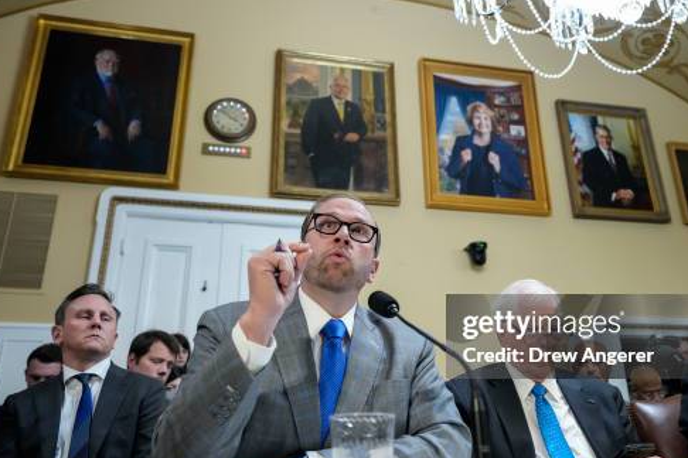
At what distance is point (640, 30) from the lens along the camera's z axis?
513cm

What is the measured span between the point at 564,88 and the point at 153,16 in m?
3.70

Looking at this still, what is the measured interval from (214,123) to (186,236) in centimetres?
94

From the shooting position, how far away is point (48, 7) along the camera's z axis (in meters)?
4.61

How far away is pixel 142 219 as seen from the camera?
13.3 ft

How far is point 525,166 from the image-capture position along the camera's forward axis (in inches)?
186

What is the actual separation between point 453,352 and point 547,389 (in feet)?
3.66

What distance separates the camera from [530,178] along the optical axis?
185 inches

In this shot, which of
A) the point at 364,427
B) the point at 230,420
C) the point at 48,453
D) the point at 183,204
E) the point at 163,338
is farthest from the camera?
the point at 183,204

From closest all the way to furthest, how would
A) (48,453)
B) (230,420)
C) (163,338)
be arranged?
(230,420)
(48,453)
(163,338)

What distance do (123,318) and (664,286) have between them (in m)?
4.22

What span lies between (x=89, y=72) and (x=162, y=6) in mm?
869

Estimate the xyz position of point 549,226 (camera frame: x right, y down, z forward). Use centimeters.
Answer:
(173, -2, 459)

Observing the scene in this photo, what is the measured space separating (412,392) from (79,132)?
11.9 feet

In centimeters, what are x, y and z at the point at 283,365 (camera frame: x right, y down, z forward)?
(-15, 34, 140)

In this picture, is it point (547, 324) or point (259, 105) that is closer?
point (547, 324)

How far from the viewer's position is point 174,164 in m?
4.17

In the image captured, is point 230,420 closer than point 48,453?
Yes

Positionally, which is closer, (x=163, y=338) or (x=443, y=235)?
(x=163, y=338)

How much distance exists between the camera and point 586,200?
4712 mm

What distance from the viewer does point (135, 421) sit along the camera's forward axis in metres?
2.19

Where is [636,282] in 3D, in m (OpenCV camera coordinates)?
(2.44, 0.44, 4.53)

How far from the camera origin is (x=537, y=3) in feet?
16.7
